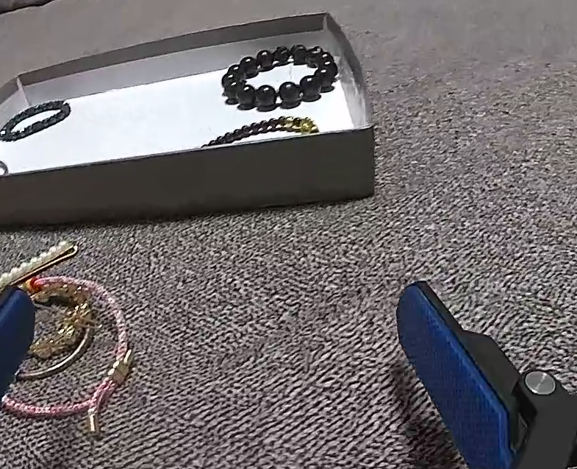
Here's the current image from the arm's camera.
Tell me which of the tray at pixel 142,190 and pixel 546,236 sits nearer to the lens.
Pixel 546,236
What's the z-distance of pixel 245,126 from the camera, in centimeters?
26.1 centimeters
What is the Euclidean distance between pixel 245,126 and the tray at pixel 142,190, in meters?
0.086 meters
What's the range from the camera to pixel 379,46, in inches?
13.5 inches
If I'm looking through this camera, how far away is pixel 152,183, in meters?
0.199 meters
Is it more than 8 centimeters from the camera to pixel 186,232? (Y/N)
Y
